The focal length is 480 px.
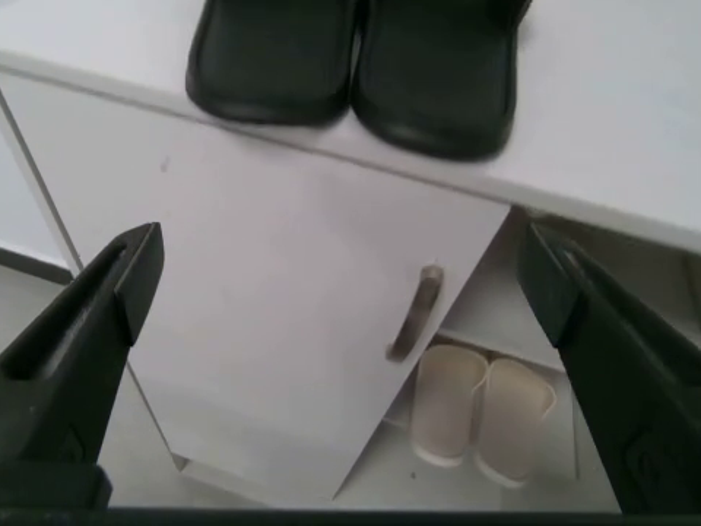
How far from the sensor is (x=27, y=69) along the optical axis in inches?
8.56

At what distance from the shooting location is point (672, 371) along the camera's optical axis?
0.284 ft

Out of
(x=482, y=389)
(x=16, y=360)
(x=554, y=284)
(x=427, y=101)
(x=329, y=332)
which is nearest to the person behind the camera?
(x=16, y=360)

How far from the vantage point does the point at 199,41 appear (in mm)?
214

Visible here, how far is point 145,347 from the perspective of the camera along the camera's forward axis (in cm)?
43.1

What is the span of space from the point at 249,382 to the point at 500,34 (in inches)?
13.35

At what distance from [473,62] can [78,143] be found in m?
0.211

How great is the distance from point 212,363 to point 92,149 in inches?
9.14

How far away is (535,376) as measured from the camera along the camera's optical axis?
0.668 m

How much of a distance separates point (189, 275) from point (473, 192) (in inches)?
7.84

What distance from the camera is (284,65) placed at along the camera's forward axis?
0.211 m

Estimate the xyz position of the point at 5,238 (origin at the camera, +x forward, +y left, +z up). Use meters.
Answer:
(0.914, 0.710, 0.049)

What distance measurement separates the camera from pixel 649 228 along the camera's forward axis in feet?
0.726

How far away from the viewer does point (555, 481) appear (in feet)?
2.007

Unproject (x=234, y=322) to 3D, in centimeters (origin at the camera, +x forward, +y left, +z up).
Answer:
(35.8, 9.0, -4.5)

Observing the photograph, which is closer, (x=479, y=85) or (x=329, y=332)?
(x=479, y=85)

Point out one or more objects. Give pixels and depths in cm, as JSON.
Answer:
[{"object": "handle", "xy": [414, 310], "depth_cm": 28.9}]

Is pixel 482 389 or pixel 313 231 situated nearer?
pixel 313 231
